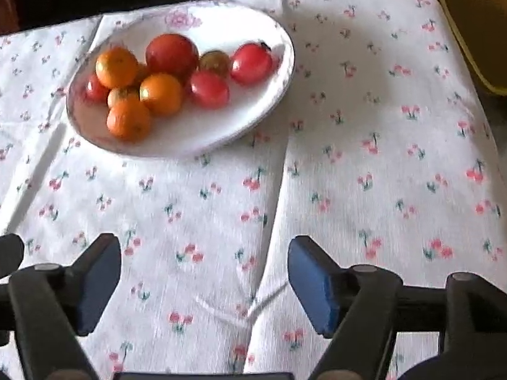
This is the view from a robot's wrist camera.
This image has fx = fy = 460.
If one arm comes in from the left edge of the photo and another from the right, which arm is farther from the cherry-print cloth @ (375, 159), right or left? left
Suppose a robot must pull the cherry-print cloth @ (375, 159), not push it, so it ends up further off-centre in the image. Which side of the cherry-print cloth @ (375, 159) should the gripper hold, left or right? right
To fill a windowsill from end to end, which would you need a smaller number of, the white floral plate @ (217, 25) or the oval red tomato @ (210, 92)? the white floral plate
